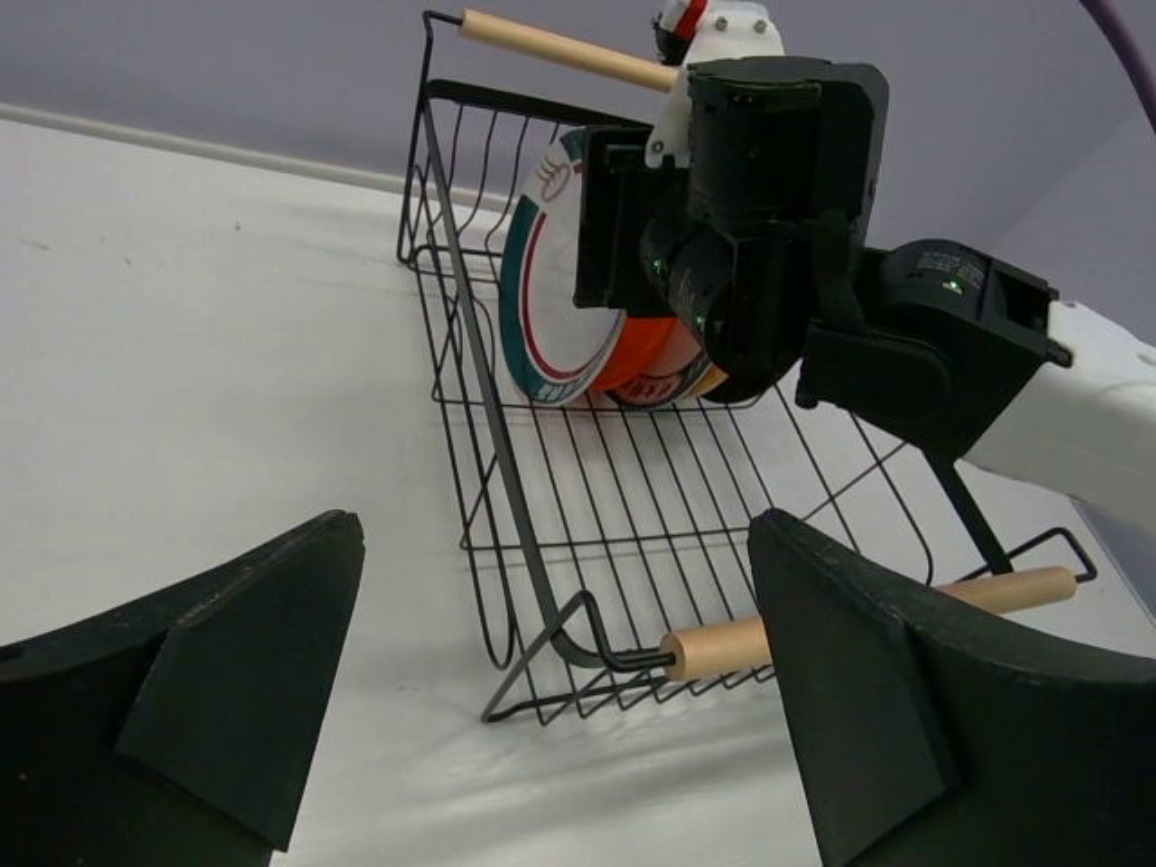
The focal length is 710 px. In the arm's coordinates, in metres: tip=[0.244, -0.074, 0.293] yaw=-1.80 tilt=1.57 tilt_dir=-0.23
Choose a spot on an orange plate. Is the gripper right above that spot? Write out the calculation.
Orange plate: pixel (643, 335)
Going straight down, the gripper lands at: (372, 810)
Gap right in the image: about 0.125 m
Gap up in the image: about 0.300 m
Image right, in the arm's axes = (cos(yaw), sin(yaw)) = (cos(-1.80), sin(-1.80)) = (-0.227, -0.974)
Image up, in the arm's axes = (-sin(yaw), cos(yaw)) = (0.974, -0.227)
Move = gap right * image right + gap up * image up = 0.125 * (-0.227, -0.974) + 0.300 * (0.974, -0.227) = (0.264, -0.190) m
New position = tip + move = (0.244, -0.074) + (0.264, -0.190) = (0.508, -0.264) m
Length of the move = sqrt(0.264^2 + (-0.190)^2) = 0.325 m
Lined up (within 0.02 m)? 0.325 >= 0.02, so no
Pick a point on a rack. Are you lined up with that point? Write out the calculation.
Rack: pixel (607, 515)
Going straight down, the gripper lands at: (372, 810)
Gap right in the image: about 0.134 m
Gap up in the image: about 0.208 m
Image right, in the arm's axes = (cos(yaw), sin(yaw)) = (cos(-1.80), sin(-1.80)) = (-0.227, -0.974)
Image up, in the arm's axes = (-sin(yaw), cos(yaw)) = (0.974, -0.227)
Move = gap right * image right + gap up * image up = 0.134 * (-0.227, -0.974) + 0.208 * (0.974, -0.227) = (0.172, -0.178) m
New position = tip + move = (0.244, -0.074) + (0.172, -0.178) = (0.416, -0.252) m
Length of the move = sqrt(0.172^2 + (-0.178)^2) = 0.248 m
Lined up (within 0.02 m)? 0.248 >= 0.02, so no
